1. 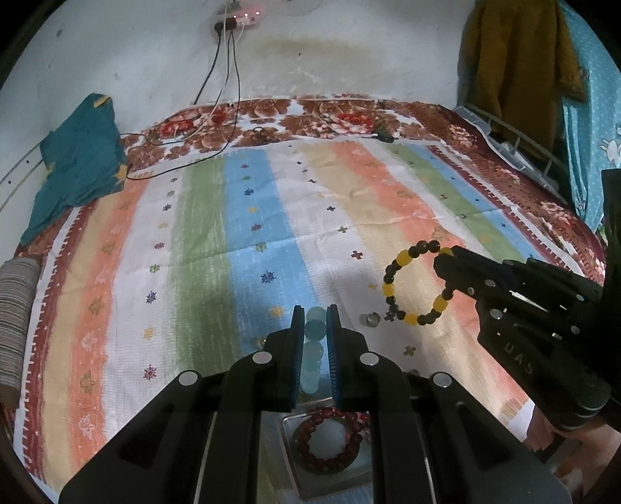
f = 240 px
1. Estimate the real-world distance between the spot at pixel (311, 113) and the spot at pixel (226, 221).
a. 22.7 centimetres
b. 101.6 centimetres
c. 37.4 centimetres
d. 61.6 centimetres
d.
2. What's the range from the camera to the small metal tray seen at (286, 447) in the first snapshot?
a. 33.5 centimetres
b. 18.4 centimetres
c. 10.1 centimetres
b.
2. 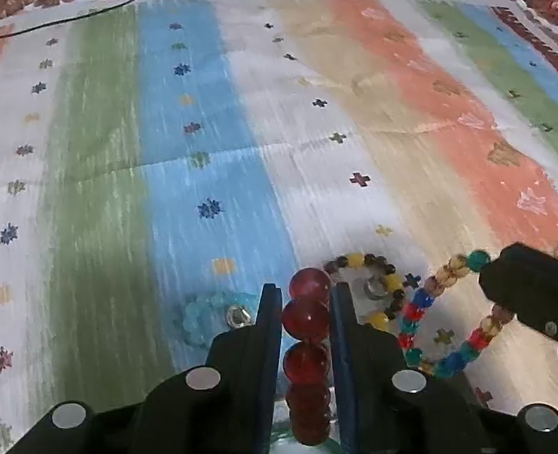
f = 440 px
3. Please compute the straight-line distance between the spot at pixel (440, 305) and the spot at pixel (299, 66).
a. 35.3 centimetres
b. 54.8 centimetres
a.
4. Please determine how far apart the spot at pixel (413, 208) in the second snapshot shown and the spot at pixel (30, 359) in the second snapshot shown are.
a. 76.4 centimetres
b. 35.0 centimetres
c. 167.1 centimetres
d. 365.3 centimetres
b.
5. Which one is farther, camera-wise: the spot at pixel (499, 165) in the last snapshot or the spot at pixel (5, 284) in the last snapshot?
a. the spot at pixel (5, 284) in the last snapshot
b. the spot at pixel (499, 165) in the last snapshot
b.
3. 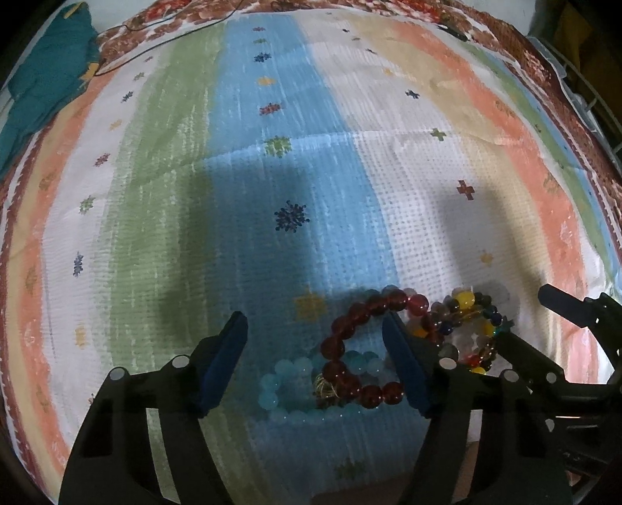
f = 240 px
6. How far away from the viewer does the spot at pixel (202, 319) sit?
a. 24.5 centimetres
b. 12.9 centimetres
b.
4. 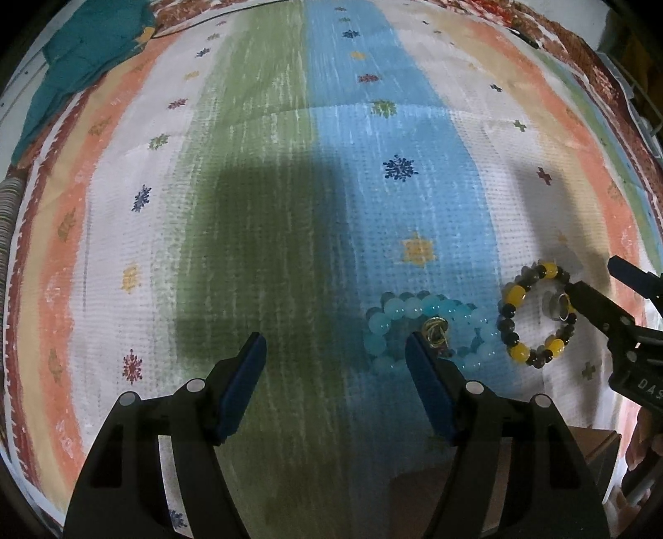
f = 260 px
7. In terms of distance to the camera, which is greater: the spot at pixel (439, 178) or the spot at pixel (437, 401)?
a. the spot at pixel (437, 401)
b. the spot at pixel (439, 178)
b.
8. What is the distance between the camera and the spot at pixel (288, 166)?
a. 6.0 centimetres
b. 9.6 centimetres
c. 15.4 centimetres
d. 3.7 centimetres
c.
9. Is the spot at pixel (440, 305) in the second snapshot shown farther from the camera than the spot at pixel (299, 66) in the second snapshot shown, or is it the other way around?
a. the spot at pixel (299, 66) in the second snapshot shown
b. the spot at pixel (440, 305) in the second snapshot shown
a.
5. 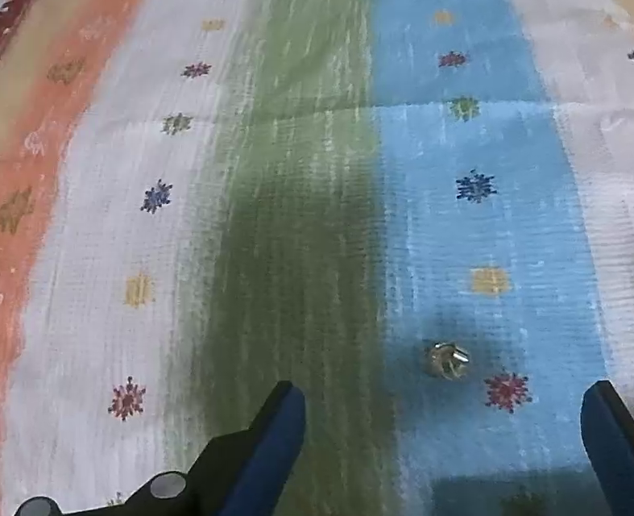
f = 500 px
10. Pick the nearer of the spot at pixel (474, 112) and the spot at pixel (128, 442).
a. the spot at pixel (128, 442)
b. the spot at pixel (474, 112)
a.
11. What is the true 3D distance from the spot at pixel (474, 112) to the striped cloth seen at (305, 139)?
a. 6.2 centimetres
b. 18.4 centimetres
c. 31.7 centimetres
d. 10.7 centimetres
d.
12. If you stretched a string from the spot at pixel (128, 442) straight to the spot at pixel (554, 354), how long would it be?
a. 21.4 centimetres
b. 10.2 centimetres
a.
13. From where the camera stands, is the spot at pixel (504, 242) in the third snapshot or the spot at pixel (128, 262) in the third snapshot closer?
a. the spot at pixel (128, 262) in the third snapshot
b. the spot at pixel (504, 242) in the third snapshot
a.
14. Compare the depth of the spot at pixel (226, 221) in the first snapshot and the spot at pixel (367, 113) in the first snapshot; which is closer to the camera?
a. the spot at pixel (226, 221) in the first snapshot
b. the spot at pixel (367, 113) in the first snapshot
a.
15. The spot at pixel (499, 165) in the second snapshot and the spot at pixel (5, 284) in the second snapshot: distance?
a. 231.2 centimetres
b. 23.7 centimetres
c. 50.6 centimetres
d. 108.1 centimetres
c.
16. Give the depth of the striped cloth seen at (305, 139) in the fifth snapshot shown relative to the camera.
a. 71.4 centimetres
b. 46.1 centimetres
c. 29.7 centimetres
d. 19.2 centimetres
c.
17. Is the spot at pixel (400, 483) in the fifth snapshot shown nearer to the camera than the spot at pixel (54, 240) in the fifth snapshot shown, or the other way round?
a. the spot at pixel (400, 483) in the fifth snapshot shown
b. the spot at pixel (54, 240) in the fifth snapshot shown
a.
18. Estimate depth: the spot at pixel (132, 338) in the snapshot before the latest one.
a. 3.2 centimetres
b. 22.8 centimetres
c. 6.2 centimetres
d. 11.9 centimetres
d.
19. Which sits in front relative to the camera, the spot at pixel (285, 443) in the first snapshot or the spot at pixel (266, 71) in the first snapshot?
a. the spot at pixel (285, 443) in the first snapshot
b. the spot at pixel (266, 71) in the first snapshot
a.
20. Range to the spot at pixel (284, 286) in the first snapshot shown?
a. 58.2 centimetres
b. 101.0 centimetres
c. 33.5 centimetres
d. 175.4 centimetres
c.
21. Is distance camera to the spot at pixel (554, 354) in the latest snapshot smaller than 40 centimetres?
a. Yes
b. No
a.
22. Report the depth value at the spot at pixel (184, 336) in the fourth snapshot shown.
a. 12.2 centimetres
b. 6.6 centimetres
a.
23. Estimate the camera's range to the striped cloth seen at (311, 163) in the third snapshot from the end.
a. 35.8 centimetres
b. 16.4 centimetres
b.
